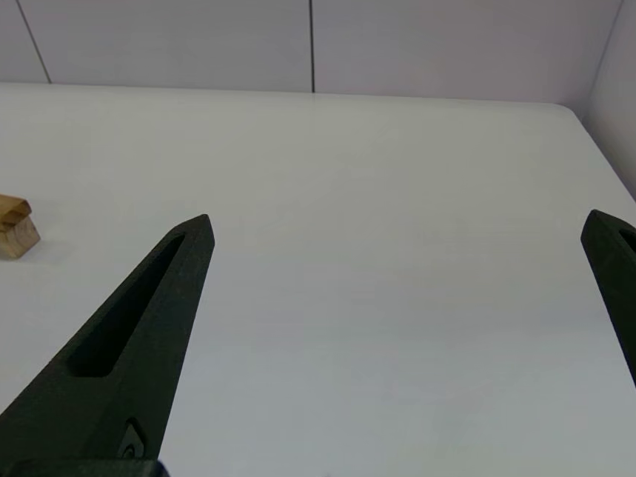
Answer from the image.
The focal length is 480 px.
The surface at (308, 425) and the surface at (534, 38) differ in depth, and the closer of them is the surface at (308, 425).
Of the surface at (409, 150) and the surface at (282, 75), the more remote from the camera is the surface at (282, 75).
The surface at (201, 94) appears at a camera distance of 67.1 centimeters.
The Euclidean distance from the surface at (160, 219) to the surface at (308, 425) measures 24.6 centimeters.
